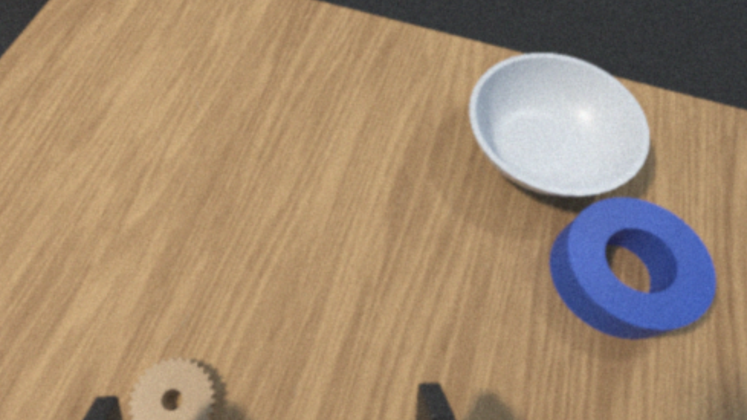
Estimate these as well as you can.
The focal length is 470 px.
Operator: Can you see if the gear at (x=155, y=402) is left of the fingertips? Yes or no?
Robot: yes
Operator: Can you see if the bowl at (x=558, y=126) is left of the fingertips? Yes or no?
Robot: no
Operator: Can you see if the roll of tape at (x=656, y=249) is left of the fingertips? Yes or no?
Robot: no
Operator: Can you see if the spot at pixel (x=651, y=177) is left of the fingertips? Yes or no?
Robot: no
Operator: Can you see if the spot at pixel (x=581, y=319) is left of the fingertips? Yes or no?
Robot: no
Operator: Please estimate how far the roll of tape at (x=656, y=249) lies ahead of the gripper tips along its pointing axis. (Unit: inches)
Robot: approximately 3 in
